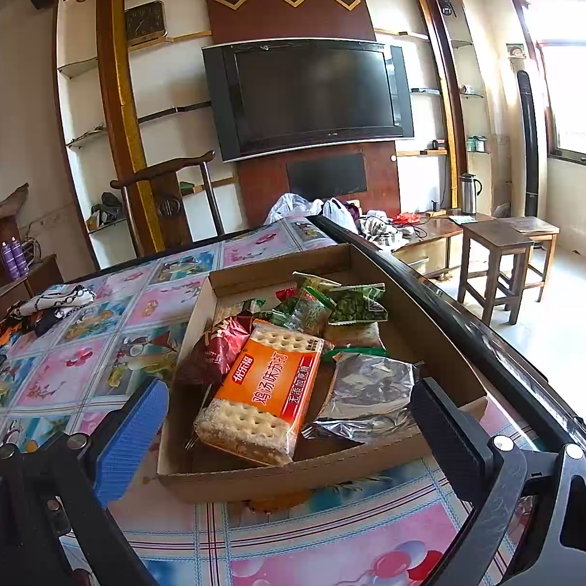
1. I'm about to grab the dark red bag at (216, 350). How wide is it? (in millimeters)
29 millimeters.
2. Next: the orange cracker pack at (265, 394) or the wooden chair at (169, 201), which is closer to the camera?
The orange cracker pack.
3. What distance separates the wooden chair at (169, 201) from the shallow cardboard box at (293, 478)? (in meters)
1.211 meters.
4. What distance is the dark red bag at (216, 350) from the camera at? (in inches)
7.6 inches.
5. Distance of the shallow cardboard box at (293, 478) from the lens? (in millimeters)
139 millimeters.
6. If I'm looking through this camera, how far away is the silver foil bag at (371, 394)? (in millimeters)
185 millimeters.
